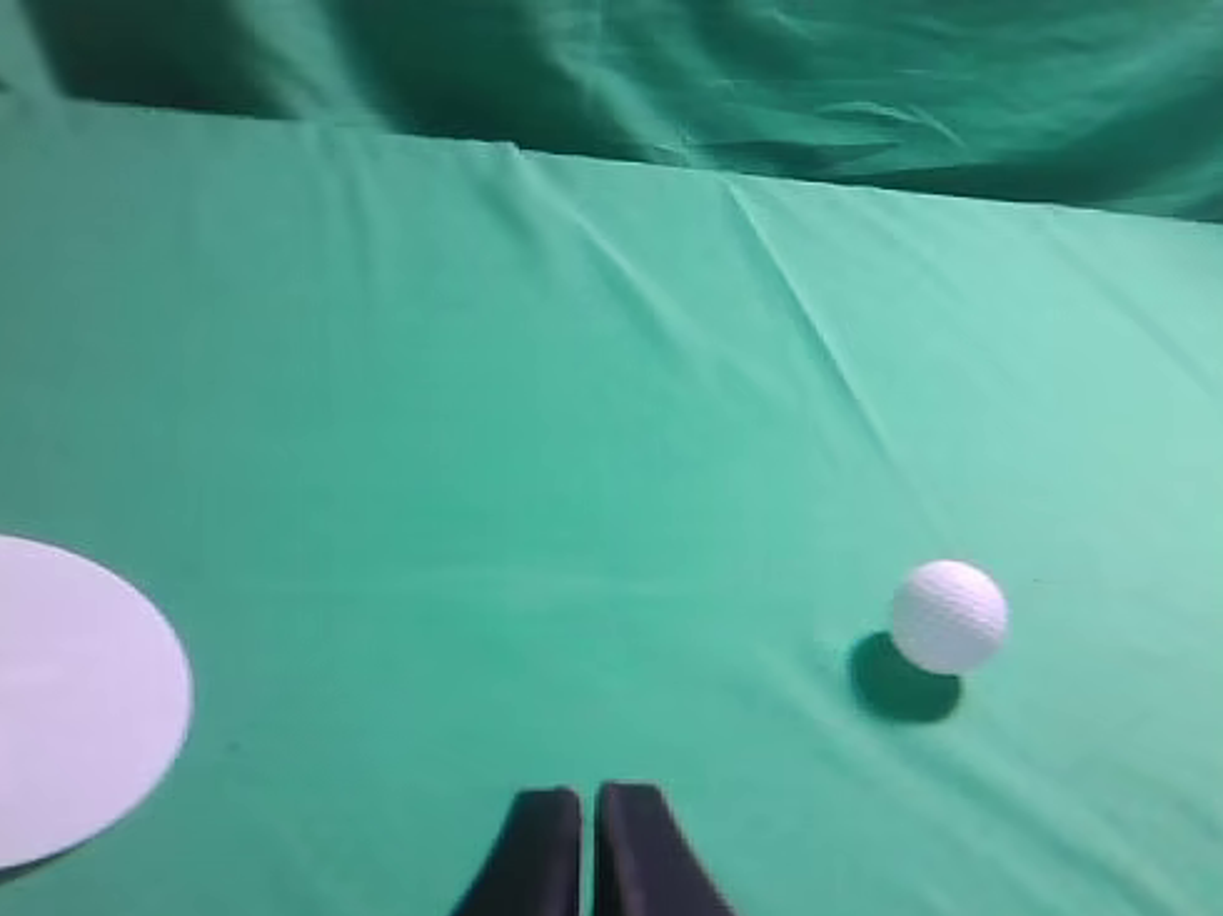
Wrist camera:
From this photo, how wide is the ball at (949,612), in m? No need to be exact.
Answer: I'd put it at 0.04 m.
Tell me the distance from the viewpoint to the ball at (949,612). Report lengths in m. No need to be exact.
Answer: Roughly 0.42 m.
